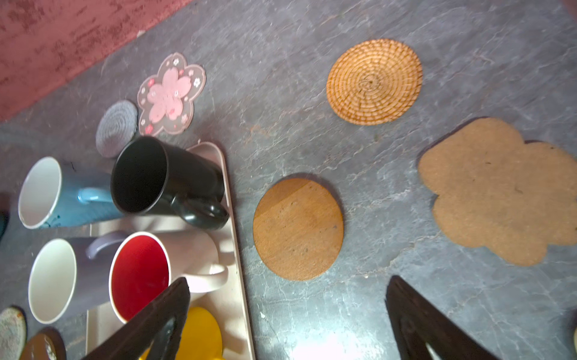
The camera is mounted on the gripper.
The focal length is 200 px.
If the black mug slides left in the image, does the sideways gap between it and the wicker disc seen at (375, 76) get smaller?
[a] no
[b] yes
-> a
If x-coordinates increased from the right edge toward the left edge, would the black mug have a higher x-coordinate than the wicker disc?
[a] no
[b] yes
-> b
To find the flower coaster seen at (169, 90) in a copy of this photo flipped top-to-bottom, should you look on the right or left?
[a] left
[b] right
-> a
